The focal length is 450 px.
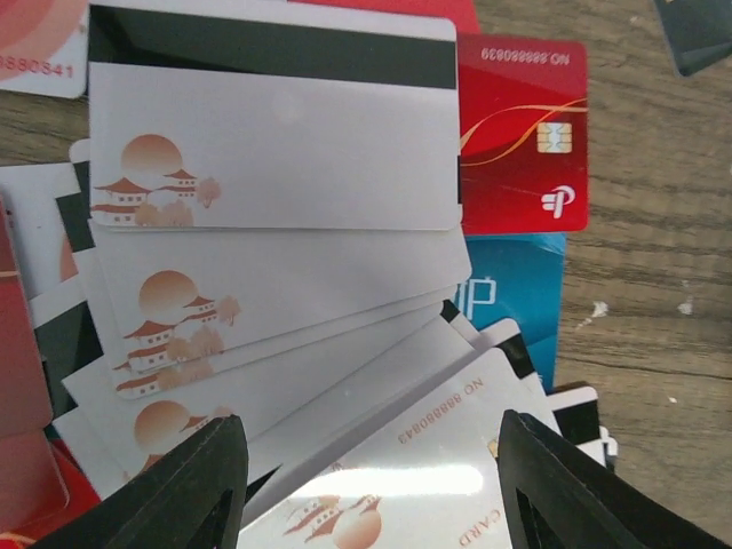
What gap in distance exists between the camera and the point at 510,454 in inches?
3.47

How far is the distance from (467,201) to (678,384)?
0.313 ft

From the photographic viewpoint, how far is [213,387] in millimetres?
107

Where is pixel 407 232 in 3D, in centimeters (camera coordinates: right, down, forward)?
(0.9, -1.2, 11.5)

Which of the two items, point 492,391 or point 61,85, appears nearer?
point 61,85

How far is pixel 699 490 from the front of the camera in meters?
0.150

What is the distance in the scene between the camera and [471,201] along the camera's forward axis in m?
0.123

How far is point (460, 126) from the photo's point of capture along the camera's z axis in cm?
12.1

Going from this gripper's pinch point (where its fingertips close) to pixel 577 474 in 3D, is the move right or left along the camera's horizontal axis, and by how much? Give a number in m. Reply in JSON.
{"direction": "right", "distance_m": 0.030}

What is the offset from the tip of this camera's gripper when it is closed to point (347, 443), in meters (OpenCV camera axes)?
(-0.007, 0.008, 0.020)

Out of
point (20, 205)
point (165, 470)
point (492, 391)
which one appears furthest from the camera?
point (492, 391)

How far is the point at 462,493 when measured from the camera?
0.123 meters

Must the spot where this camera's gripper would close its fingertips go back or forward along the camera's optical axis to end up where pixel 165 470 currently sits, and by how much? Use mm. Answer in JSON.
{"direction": "back", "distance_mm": 26}

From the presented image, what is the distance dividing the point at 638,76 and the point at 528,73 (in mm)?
38

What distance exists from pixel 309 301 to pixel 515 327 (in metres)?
0.060

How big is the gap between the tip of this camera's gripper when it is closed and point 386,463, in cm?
2.6

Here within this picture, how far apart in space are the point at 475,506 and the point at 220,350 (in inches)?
3.23

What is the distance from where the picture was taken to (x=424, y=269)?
0.384ft

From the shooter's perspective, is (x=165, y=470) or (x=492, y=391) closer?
(x=165, y=470)

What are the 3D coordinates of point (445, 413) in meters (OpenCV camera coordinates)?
(0.020, 0.036, 0.121)

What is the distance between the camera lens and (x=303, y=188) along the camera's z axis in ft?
0.356

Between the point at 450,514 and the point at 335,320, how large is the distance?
6.3 centimetres

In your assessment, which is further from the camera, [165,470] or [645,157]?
[645,157]

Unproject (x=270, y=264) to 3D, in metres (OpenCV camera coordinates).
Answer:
(-0.024, -0.003, 0.108)

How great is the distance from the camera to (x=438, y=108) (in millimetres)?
115

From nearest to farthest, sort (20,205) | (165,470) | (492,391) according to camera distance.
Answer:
(165,470) < (20,205) < (492,391)

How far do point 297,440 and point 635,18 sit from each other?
15.5 centimetres
